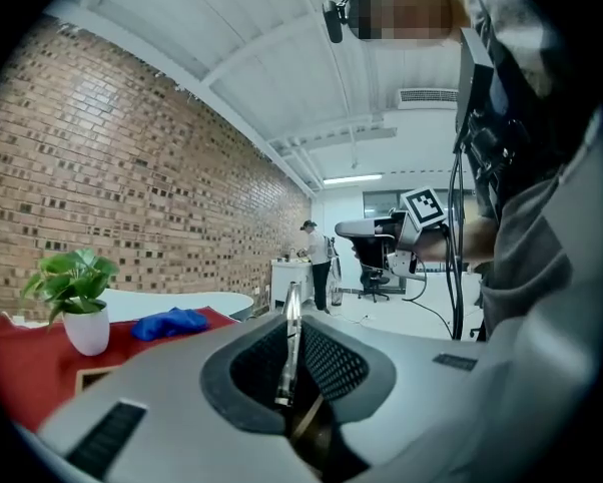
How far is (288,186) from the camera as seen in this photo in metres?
3.20

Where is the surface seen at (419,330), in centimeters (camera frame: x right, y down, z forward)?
(183.4, 137.9, 185.9)

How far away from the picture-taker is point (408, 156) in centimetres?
277.4

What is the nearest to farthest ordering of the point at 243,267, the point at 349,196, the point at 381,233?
the point at 381,233 < the point at 243,267 < the point at 349,196

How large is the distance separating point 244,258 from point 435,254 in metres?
2.04

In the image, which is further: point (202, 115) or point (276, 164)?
point (276, 164)

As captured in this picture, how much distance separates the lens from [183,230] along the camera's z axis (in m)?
1.20

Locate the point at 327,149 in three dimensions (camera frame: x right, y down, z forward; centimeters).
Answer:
(55.9, -194.6, 292.0)

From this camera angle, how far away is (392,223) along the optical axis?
0.825 ft

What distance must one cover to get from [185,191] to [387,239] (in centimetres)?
163.0

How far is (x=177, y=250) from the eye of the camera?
1.14 m

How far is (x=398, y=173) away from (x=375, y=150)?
4.298ft

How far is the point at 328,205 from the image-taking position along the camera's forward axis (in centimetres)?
451.1

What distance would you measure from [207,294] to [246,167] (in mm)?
1728

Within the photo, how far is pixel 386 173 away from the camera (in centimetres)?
366.3

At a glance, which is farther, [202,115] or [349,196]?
[349,196]

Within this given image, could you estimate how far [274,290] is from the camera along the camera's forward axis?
2534 mm
